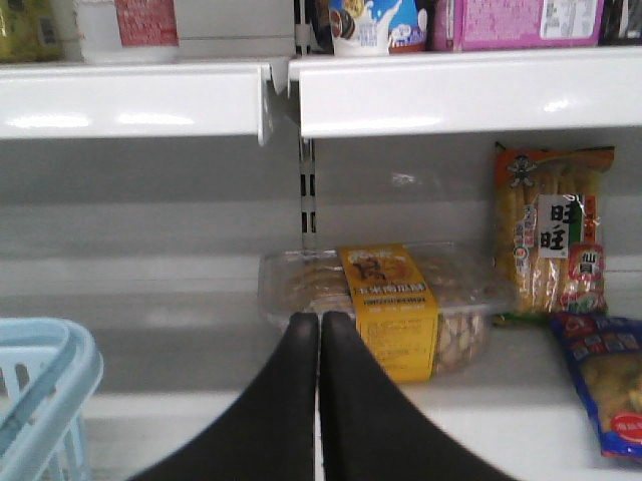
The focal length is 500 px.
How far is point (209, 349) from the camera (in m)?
0.548
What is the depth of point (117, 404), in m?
0.467
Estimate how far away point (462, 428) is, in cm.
42.1
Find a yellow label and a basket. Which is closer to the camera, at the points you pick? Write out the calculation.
Yellow label: at (393, 300), depth ≈ 44.2 cm
Basket: at (30, 440), depth ≈ 23.4 cm
Depths: 23.4 < 44.2
Answer: basket
